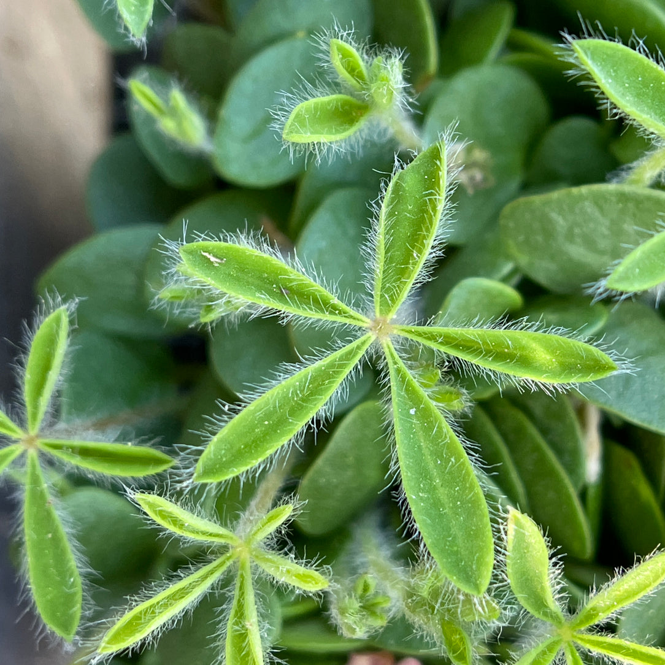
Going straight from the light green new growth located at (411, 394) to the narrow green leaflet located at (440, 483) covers 1 cm.
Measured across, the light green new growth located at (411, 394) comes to 4 cm.
